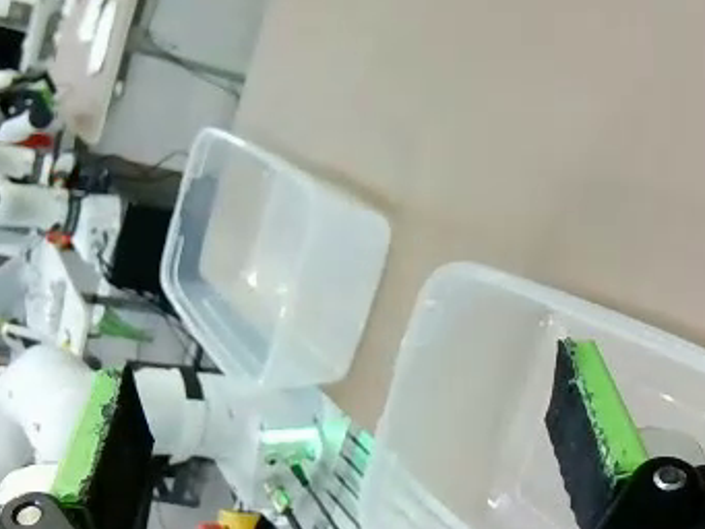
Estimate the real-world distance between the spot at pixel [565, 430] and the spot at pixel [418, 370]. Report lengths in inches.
Roughly 14.2 inches in a straight line.
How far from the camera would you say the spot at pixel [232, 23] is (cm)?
It's 310.8 centimetres away.
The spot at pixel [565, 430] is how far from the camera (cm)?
Estimated at 14.0 centimetres.
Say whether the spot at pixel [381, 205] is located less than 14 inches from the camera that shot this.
No
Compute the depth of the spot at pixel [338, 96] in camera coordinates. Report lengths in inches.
About 32.3 inches from the camera.
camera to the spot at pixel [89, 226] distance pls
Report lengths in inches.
It's roughly 78.8 inches from the lens.
